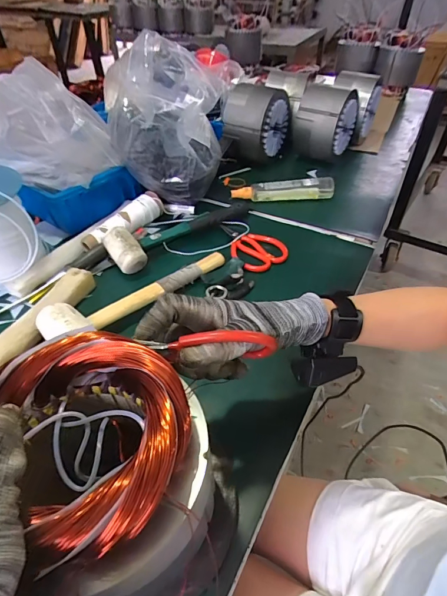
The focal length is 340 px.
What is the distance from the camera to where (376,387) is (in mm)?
1133

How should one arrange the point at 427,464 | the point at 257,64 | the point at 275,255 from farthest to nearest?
the point at 257,64
the point at 427,464
the point at 275,255

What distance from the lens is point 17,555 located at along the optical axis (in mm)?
140

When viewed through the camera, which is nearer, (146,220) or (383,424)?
(146,220)

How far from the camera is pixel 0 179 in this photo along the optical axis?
1.808ft

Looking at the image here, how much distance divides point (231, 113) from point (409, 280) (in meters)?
1.247

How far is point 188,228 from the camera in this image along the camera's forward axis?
2.095 ft

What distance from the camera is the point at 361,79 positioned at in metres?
0.889

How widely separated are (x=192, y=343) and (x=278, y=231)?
44.2 centimetres

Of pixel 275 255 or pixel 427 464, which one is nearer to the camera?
pixel 275 255

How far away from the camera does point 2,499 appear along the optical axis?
5.73 inches

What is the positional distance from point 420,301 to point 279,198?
1.468 ft

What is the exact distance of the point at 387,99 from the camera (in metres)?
1.231

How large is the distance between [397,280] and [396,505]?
54.48 inches

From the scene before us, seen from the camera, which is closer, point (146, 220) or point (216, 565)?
point (216, 565)

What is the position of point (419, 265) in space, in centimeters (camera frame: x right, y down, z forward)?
(93.6, -15.0, 161.4)

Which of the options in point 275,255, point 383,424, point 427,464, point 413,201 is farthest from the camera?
point 413,201

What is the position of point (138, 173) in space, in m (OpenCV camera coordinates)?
(-0.149, -0.219, 0.647)

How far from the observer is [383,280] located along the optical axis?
1621 mm

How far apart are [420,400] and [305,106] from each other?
0.983 meters

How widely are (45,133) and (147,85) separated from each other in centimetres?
17.5

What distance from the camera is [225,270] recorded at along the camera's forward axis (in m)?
0.577

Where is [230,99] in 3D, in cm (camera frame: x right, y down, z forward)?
(1.8, -42.7, 79.2)
